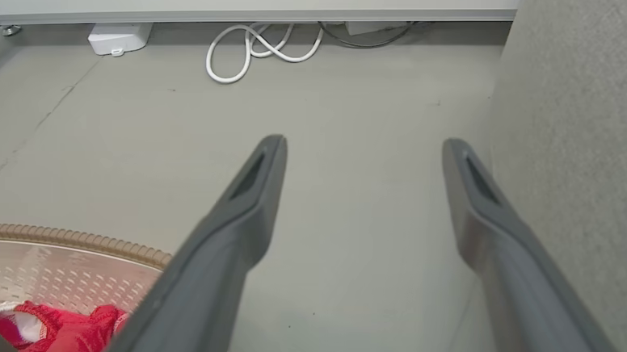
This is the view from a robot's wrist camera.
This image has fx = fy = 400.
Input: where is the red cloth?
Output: in the basket
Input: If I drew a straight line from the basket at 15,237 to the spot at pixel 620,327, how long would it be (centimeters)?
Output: Just about 39.4 centimetres.
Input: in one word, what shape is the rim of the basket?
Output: round
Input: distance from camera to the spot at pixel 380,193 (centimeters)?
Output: The spot at pixel 380,193 sits about 48.6 centimetres away.
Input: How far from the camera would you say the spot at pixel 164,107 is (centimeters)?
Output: Around 63.9 centimetres.
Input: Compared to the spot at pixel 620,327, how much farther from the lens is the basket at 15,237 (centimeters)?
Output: Depth difference is 21.0 centimetres.
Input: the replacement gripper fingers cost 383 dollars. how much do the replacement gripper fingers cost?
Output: the replacement gripper fingers cost 383 dollars.
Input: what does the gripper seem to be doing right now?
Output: hovering open over the floor
